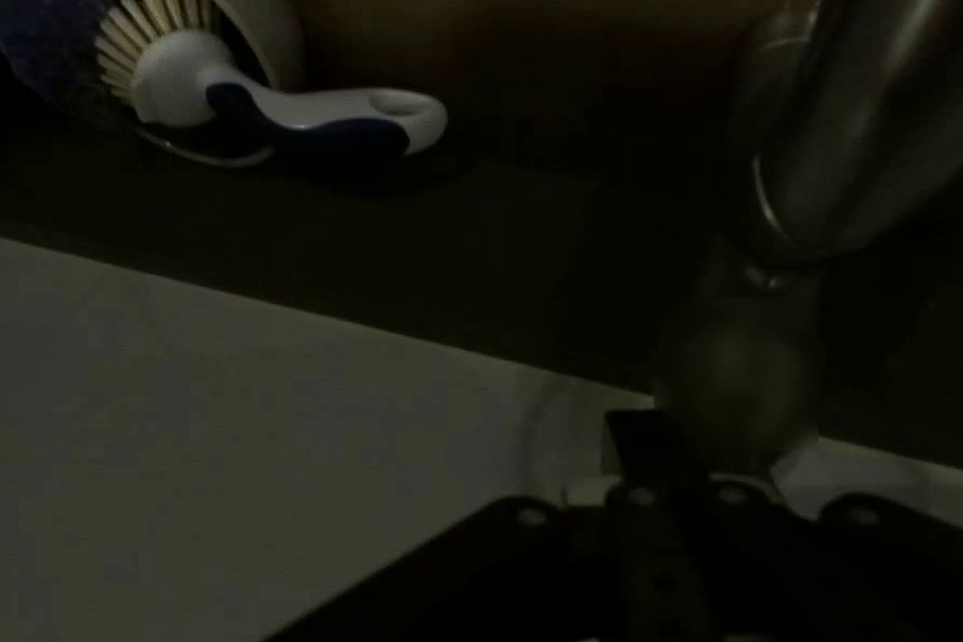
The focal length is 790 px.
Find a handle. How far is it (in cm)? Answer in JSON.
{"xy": [353, 121], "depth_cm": 35.1}
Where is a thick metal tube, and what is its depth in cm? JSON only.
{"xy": [921, 68], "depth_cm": 10.8}
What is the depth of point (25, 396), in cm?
40.0
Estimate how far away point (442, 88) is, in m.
0.383
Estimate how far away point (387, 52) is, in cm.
37.6
